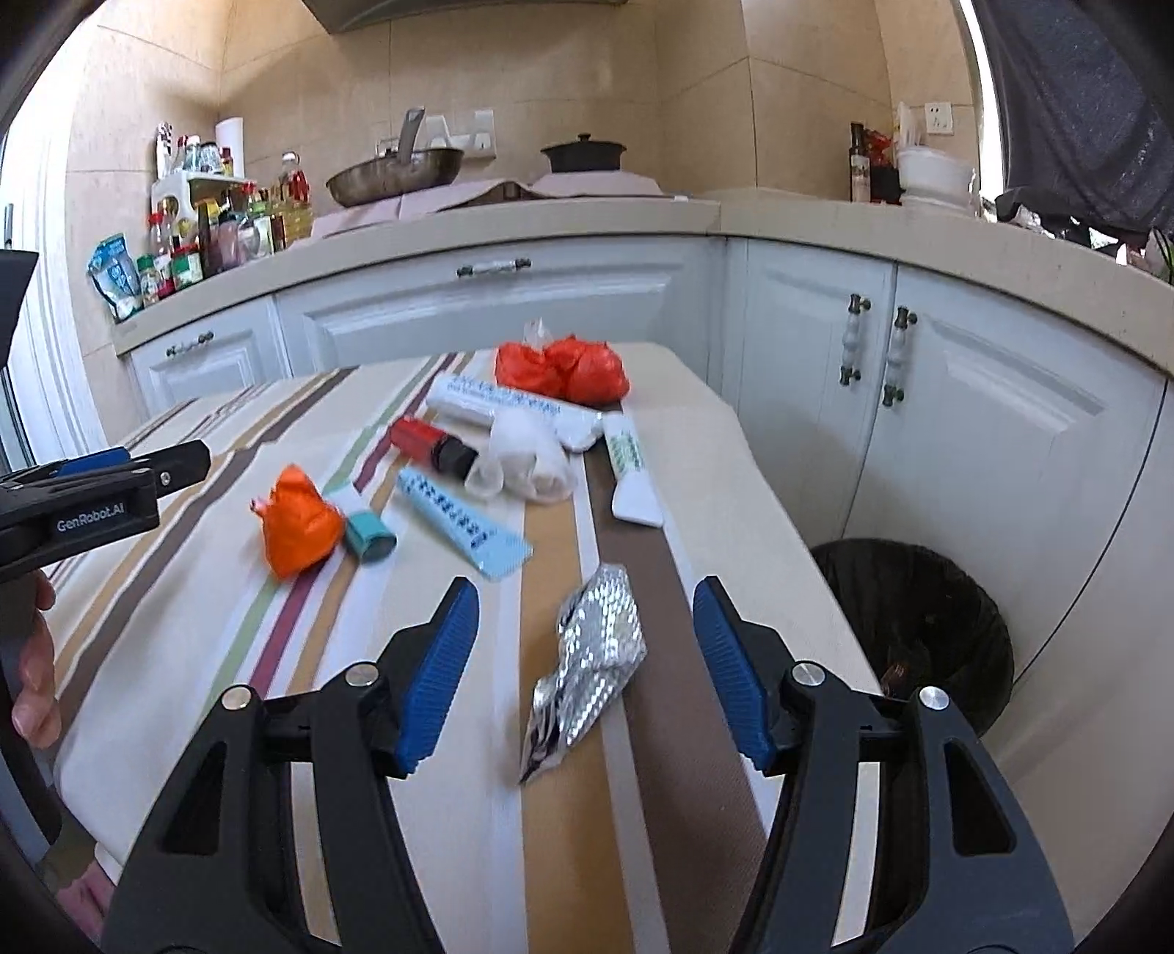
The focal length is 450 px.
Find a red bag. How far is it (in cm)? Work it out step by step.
Pixel: (580, 372)
Edge pixels: (498, 352), (628, 381)
Span in pixels = sqrt((628 - 498)^2 + (381 - 352)^2) = 133 px
Real span: about 9.7 cm
Depth = focal length * real span / span in pixels = 450 * 9.7 / 133 = 32.8 cm
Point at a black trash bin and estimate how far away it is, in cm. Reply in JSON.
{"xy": [923, 621], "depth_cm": 38.3}
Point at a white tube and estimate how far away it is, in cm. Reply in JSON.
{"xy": [633, 501], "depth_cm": 20.6}
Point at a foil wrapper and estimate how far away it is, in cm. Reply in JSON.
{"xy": [601, 637], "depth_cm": 13.2}
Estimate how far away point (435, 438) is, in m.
0.244
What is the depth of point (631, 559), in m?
0.181
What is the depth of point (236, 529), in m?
0.207
